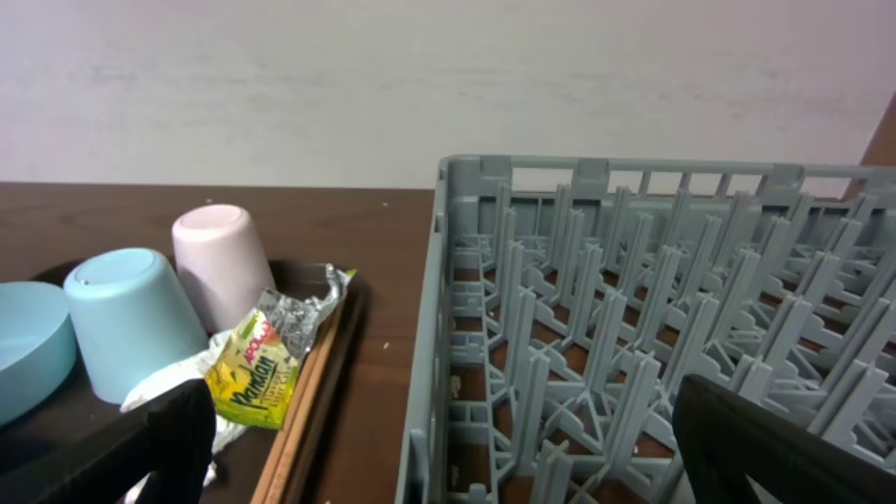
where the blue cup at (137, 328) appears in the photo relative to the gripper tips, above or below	Above.
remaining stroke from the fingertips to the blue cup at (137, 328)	16.2 cm.
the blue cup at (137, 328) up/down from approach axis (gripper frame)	9.0 cm down.
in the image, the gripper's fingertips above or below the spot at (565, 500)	Above.
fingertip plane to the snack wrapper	16.5 cm.
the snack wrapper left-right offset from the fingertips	12.6 cm to the left.
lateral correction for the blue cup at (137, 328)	Left.
